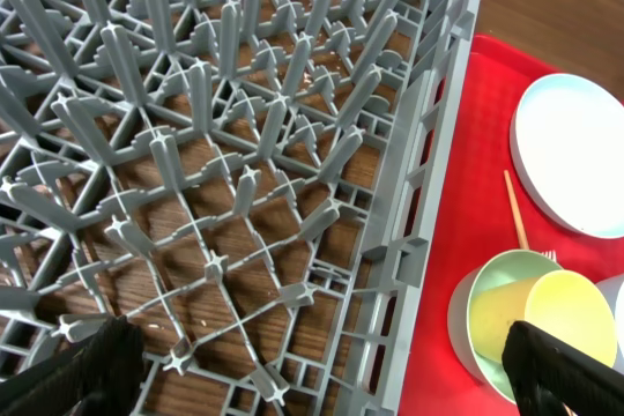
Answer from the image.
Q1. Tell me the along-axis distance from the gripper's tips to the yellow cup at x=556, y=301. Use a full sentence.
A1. In the gripper's forward direction, the gap from the tips to the yellow cup at x=556, y=301 measures 142 mm.

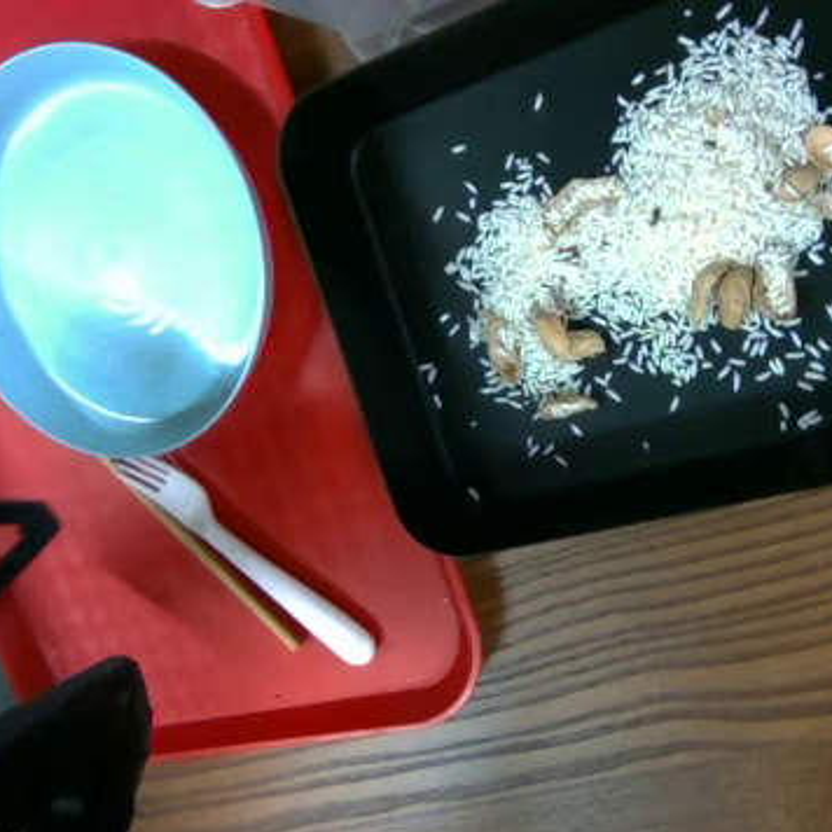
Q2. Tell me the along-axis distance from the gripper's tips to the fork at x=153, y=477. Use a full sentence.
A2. In the gripper's forward direction, the gap from the tips to the fork at x=153, y=477 measures 260 mm.

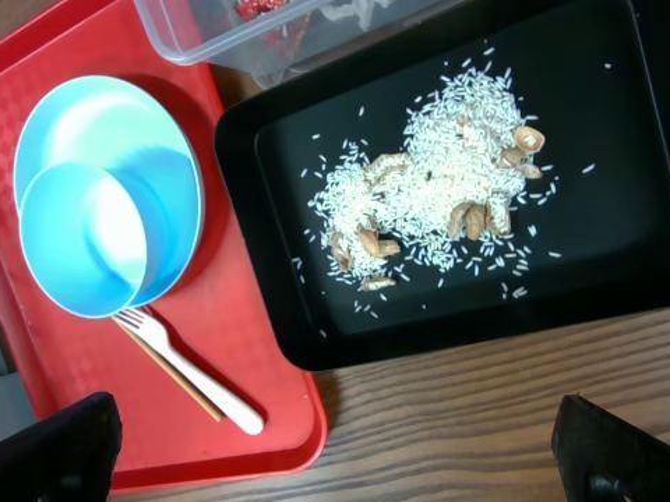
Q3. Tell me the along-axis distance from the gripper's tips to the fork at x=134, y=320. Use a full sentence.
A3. In the gripper's forward direction, the gap from the tips to the fork at x=134, y=320 measures 256 mm.

